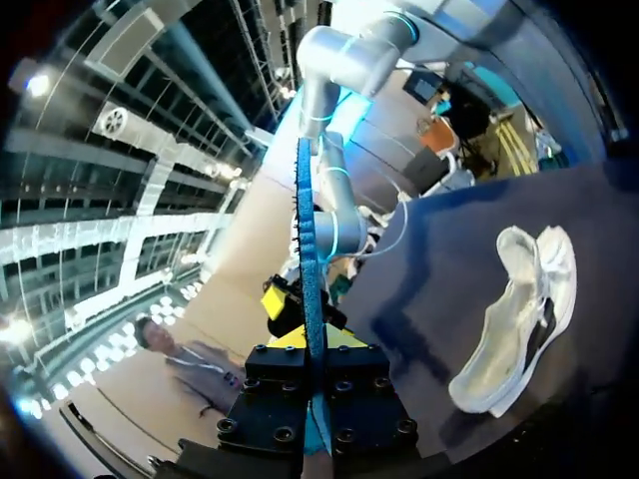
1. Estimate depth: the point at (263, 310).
It's 103.0 inches away.
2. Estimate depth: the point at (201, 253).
It's 234.0 inches away.
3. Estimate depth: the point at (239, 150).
It's 220.9 inches away.
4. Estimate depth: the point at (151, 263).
It's 180.4 inches away.
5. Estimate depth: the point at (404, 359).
It's 16.3 inches away.
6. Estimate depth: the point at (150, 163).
It's 118.4 inches away.
